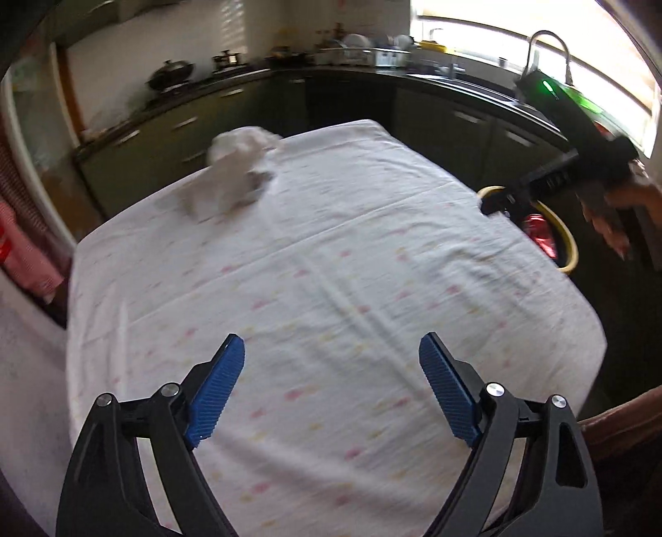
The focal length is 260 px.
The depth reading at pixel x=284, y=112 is 135.8 cm.
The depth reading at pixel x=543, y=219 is 36.7 cm.
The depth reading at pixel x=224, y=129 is 121.7 cm.
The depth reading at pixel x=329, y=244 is 25.8 cm.
